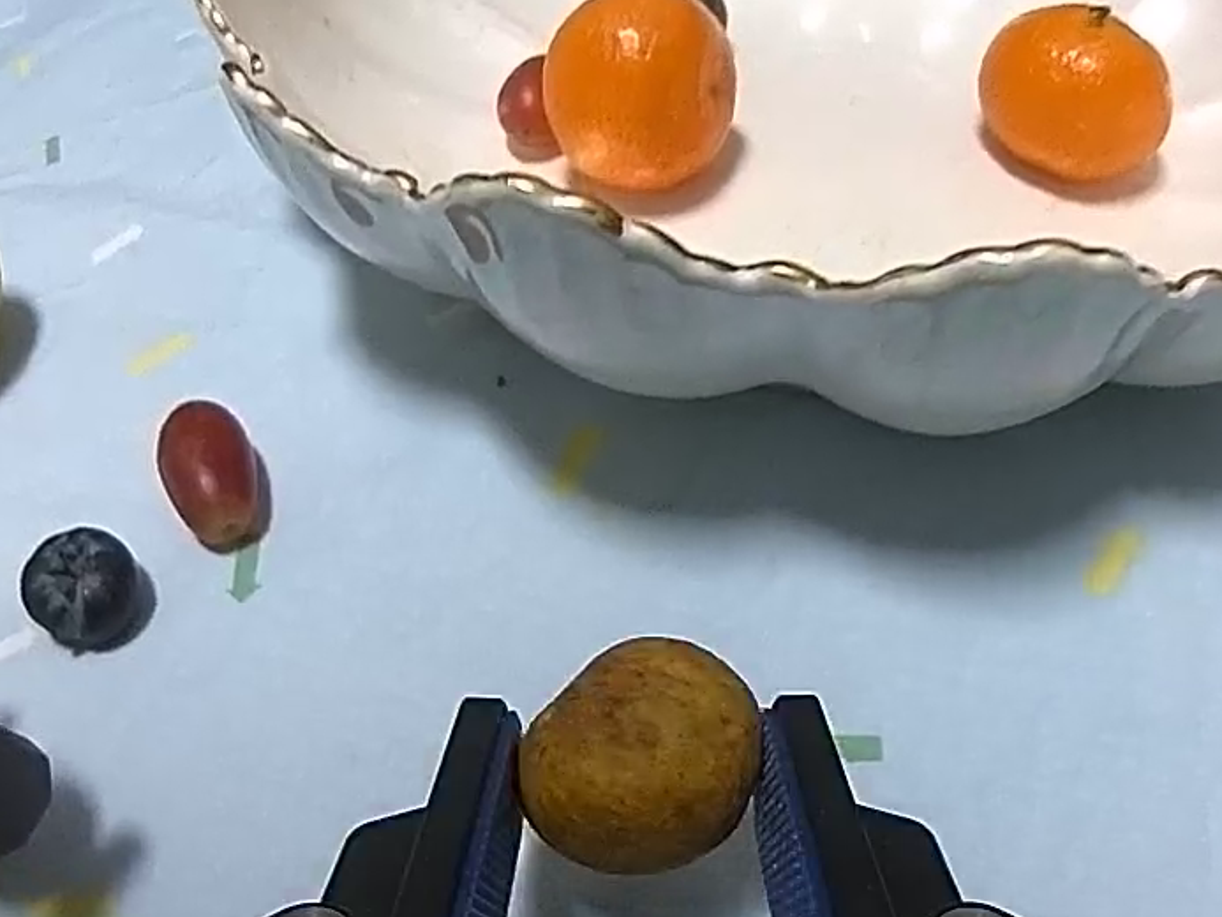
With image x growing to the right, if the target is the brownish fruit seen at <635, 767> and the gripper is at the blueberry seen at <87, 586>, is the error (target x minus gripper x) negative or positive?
positive
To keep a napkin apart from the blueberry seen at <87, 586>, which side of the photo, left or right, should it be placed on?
right
